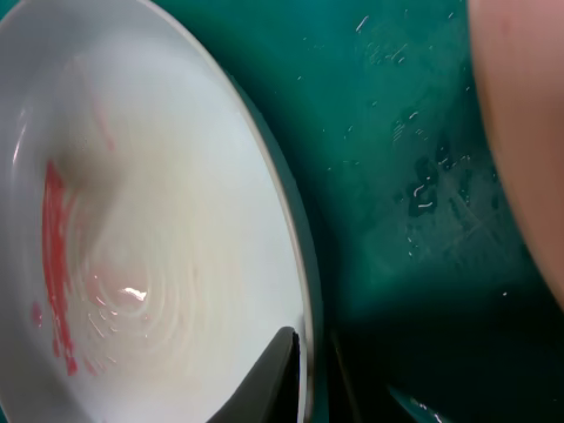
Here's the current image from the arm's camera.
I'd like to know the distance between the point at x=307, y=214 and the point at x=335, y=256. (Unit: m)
0.014
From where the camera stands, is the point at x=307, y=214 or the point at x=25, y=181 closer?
point at x=307, y=214
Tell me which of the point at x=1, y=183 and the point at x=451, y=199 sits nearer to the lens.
point at x=451, y=199
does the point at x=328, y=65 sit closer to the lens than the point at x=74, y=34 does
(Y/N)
Y.
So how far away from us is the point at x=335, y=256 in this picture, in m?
0.100
